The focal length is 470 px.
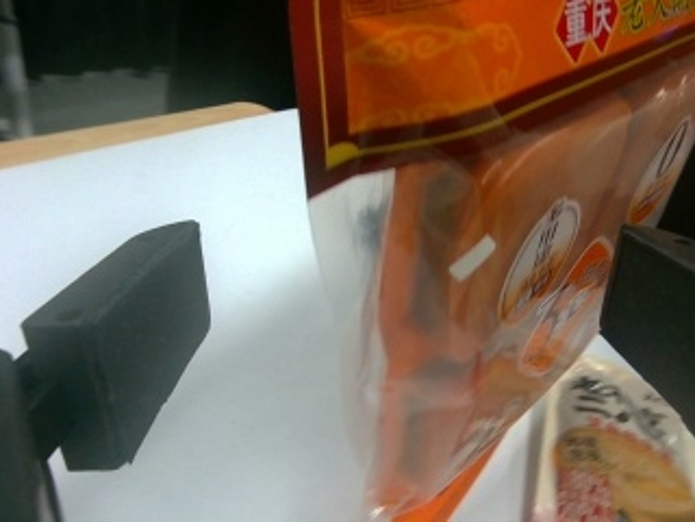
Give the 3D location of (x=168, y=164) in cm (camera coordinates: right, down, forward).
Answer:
(-14.9, -8.1, 40.1)

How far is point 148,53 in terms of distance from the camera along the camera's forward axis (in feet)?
7.881

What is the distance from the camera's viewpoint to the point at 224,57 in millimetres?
1302

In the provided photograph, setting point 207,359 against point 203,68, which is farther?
point 203,68

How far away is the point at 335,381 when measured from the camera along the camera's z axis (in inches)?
9.83

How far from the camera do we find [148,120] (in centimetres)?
50.0

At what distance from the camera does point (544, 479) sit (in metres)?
0.218

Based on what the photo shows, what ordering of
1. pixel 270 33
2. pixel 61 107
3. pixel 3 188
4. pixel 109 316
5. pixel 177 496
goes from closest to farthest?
pixel 109 316
pixel 177 496
pixel 3 188
pixel 270 33
pixel 61 107

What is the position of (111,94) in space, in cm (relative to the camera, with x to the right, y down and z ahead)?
(-106.1, -75.2, 218.1)

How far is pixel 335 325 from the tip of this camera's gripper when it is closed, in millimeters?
176

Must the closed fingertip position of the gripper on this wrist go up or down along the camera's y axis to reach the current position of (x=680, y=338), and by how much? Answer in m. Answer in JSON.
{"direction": "down", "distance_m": 0.018}

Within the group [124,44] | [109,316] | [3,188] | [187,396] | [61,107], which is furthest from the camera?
[124,44]

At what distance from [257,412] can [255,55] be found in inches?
48.62

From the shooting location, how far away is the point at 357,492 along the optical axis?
203 mm

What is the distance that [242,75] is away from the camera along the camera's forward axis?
1.310 meters

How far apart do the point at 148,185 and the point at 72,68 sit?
223.2 cm

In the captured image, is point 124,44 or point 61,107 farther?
point 124,44

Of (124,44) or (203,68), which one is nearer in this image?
(203,68)

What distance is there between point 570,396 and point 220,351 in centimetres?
19.8

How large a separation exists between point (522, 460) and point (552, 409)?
3.8cm

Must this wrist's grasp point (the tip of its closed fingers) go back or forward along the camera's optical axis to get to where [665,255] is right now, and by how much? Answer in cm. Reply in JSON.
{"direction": "back", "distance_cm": 2.8}

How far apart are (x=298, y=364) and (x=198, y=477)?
77mm

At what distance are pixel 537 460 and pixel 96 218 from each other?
0.302 metres

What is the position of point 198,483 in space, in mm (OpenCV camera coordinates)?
(-59, 89, 192)

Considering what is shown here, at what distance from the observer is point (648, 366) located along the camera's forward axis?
83 millimetres

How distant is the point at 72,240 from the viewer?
11.58 inches

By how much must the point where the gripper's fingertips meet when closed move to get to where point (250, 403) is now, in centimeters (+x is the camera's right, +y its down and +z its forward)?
(-5.7, 7.3, 12.0)
